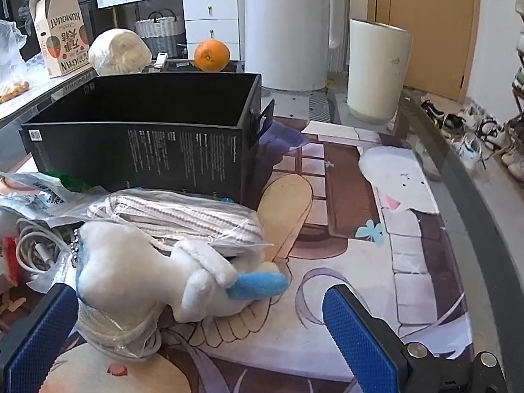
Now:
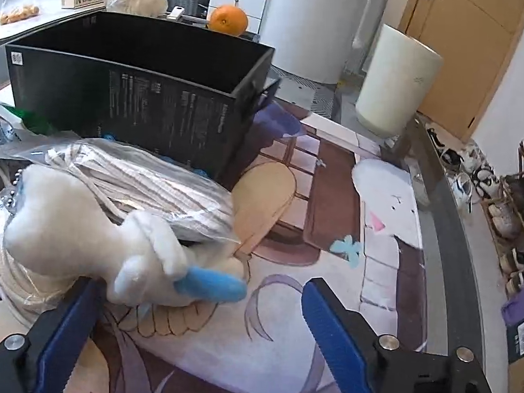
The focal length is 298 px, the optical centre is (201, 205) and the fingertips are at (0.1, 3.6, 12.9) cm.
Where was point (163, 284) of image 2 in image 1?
[219, 294]
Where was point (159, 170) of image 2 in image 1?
[190, 203]
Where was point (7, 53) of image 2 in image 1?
[22, 132]
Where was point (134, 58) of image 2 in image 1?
[143, 115]
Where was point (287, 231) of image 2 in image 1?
[314, 230]
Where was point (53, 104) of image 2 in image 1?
[80, 168]
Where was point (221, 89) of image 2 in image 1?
[227, 124]
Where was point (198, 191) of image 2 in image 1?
[227, 212]
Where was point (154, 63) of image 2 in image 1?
[161, 115]
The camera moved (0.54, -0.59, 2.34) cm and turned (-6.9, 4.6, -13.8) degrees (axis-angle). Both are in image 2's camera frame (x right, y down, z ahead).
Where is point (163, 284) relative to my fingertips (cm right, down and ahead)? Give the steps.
Match in image 1: (219, 294)
Lens distortion: small
Without the rotation = (219, 294) rotated by (6.9, -4.6, 13.8) degrees = (178, 255)
Parallax in y = 255 - 284 = -29 px
Pixels from centre = 255 - 205 = 50 px
Depth = (focal length · move down - pixels from centre · move ahead) / parallax = (298 · (-0.59) - 50 · 2.34) / (-29) = (-175.82 - 117) / (-29) = -292.82 / (-29) = 10.1 cm
Right of the camera = (x - centre x) · depth / focal length = (163 - 201) · 10.1 / 298 = -1.3 cm
Down from the camera = (y - centre y) · depth / focal length = (284 - 205) · 10.1 / 298 = 2.7 cm
From the fingertips = (right, down, depth) - fingertips = (-1.3, 2.7, 10.1) - (0.1, 3.6, 12.9) = (-1.4, -0.9, -2.8) cm
Between the fingers? maybe
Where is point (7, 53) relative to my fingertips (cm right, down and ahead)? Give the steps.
Match in image 1: (22, 132)
Lens distortion: too large to triangulate
Estimated depth ≈ 16.3 cm
Right of the camera ≈ -14.3 cm
Down from the camera ≈ -11.1 cm
From the fingertips = (right, down, depth) - fingertips = (-14.3, -11.1, 16.3) - (0.1, 3.6, 12.9) = (-14.4, -14.7, 3.4) cm
Between the fingers? no
